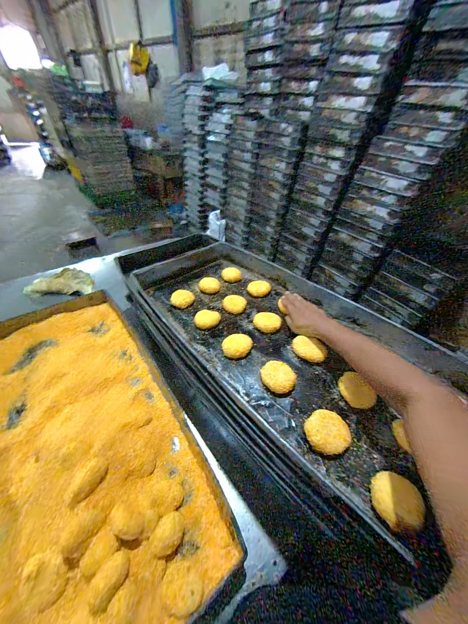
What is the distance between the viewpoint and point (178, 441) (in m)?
0.508

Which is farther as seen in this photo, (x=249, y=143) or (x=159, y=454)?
(x=249, y=143)

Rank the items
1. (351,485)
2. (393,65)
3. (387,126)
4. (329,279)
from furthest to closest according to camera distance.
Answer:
(329,279), (387,126), (393,65), (351,485)

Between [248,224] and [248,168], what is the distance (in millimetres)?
441

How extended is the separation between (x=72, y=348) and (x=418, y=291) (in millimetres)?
1601

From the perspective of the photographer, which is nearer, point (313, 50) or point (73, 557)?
point (73, 557)

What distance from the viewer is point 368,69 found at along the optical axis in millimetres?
1027

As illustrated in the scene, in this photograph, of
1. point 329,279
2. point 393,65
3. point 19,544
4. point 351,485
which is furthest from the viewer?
point 329,279

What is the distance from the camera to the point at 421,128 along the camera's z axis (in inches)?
40.87

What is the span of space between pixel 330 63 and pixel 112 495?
195.8 centimetres

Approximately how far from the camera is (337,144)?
126.7 centimetres

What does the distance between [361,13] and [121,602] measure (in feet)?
6.610

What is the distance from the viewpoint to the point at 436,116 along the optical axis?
98.5cm

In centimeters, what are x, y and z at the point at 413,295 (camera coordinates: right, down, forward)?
(100.7, -9.2, 121.1)

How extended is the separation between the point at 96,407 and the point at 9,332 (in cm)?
41.5

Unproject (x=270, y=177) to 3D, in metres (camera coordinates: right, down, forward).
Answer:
(0.288, -1.051, 1.687)

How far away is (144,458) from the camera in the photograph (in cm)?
46.0

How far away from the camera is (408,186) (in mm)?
1088

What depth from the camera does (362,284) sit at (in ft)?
4.538

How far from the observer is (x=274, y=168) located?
1.630m

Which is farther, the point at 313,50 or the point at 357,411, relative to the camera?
the point at 313,50

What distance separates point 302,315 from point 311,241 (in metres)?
1.314

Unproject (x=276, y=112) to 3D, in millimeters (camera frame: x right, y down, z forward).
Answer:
(298, -1394, 1511)
